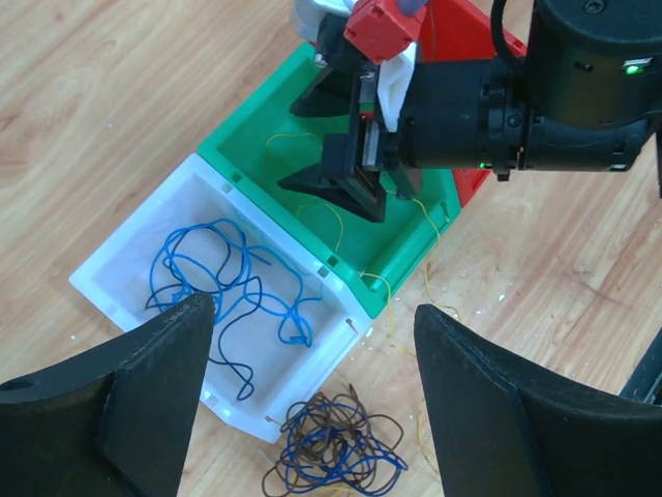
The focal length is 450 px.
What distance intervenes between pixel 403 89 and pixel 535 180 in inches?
10.51

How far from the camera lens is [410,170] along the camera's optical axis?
248 millimetres

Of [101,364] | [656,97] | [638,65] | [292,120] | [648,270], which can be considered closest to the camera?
[101,364]

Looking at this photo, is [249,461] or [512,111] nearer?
[512,111]

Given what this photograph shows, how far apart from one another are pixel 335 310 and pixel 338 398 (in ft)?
0.246

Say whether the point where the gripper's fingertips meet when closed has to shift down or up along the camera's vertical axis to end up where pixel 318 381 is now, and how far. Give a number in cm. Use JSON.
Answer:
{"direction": "down", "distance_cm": 8.0}

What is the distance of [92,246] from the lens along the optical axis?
0.364m

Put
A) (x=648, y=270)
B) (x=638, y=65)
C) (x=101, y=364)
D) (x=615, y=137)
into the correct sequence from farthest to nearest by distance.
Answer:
(x=648, y=270)
(x=615, y=137)
(x=638, y=65)
(x=101, y=364)

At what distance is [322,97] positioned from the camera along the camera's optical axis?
304 mm

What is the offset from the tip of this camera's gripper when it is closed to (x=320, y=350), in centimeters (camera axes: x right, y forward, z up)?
(-0.2, 18.5, -5.6)

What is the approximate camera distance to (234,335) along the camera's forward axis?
36.1cm

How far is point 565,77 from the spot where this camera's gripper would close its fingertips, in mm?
121

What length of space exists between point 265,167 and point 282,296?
11.5cm

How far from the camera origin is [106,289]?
0.291m

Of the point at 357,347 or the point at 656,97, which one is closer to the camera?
the point at 656,97

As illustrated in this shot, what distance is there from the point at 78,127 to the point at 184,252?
146 millimetres

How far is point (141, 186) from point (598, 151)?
33.3cm

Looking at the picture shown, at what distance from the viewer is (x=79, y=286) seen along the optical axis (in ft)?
0.931

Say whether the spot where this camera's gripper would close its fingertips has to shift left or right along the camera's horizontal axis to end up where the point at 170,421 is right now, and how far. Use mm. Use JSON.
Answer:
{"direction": "left", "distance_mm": 33}

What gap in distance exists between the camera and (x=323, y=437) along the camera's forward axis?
1.157ft

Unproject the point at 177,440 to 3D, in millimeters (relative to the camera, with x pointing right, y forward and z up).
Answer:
(-40, 113, -49)

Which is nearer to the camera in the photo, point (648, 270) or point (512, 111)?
point (512, 111)

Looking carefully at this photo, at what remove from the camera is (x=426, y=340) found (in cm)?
13.1

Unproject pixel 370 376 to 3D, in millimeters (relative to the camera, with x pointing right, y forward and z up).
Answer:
(33, 378, -108)

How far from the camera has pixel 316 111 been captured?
323mm

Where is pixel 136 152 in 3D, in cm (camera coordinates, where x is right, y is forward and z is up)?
(-17.0, 38.2, 8.3)

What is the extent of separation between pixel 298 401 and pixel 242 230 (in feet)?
0.453
